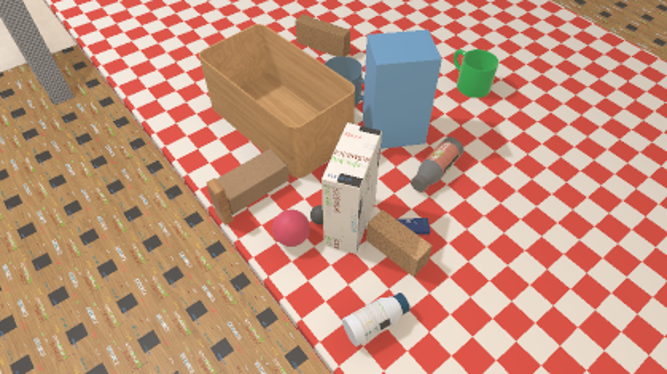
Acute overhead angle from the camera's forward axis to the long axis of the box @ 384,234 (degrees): 46
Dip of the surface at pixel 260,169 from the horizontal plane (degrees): 1
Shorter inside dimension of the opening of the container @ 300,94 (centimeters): 15
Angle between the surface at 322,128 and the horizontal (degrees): 90
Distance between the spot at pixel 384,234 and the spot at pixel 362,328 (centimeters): 15
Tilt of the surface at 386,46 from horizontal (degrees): 0
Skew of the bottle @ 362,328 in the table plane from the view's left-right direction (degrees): 29
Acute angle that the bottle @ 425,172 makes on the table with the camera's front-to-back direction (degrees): 40
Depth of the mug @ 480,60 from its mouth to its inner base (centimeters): 6
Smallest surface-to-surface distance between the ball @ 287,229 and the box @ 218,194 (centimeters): 8
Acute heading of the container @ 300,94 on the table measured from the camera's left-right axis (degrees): 46
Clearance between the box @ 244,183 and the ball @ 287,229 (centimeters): 7
